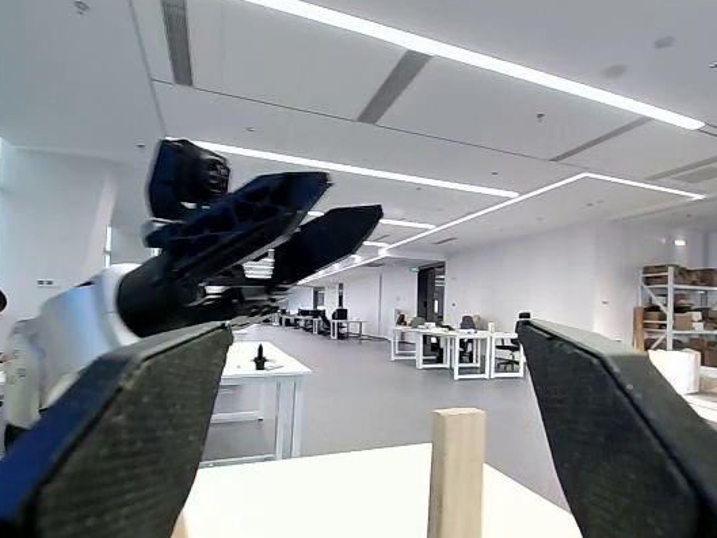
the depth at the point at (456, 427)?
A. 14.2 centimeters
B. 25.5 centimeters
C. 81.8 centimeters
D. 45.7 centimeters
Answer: B.
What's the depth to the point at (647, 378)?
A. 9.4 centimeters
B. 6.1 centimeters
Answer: B.
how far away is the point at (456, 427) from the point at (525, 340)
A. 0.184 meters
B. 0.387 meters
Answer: A.
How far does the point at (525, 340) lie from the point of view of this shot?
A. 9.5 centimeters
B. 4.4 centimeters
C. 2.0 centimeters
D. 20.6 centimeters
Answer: A.
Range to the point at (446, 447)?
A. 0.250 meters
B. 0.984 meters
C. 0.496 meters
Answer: A.
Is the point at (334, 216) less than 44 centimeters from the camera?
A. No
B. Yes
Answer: B.
